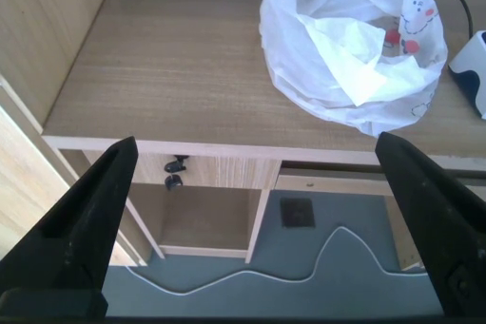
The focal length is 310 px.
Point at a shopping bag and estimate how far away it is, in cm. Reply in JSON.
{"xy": [351, 59], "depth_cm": 34.8}
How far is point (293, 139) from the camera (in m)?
0.40
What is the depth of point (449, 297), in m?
0.08
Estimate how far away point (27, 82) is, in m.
0.36
